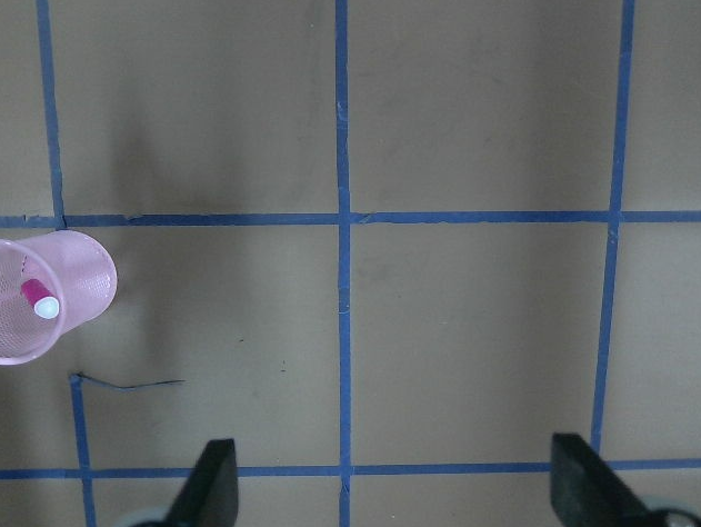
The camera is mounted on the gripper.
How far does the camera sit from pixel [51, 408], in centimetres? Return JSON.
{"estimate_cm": 47.8}

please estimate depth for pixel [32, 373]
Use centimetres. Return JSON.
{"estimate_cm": 47.2}

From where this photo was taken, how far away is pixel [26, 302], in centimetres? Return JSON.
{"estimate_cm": 42.3}

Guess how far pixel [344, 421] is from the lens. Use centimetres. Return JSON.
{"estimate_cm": 48.4}

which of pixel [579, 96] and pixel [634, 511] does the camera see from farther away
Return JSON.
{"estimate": "pixel [579, 96]"}

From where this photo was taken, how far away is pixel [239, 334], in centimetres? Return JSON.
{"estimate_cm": 46.8}

